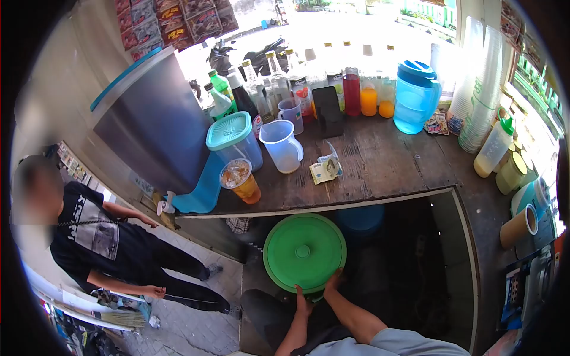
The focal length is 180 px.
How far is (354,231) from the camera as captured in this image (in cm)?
75.8

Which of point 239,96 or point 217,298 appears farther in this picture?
point 217,298

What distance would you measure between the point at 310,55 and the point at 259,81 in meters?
0.184

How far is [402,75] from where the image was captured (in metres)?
0.386

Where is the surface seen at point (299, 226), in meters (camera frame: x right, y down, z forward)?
(0.033, 0.197, 0.753)

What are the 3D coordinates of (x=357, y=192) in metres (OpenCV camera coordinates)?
(0.170, 0.033, 0.450)

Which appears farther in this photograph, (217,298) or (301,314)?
(217,298)

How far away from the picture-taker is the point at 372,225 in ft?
2.593

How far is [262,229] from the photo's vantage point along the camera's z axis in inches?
39.77

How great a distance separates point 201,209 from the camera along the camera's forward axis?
0.517m

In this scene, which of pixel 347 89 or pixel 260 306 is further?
pixel 260 306

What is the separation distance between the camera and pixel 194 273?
1.143 meters

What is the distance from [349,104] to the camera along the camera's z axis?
23.20 inches

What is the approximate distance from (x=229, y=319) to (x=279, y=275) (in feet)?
3.038

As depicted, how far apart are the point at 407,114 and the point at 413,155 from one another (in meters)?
0.132

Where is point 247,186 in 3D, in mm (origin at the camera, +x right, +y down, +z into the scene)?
(-109, 15, 449)

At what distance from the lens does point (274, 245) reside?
2.411ft

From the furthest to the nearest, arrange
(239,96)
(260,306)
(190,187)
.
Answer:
(260,306)
(239,96)
(190,187)

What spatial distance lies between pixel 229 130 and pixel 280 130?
145 millimetres

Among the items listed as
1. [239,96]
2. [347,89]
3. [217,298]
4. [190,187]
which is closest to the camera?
[190,187]

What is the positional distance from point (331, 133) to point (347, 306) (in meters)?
1.088

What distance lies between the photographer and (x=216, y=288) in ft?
3.925

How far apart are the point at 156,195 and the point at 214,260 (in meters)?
1.008
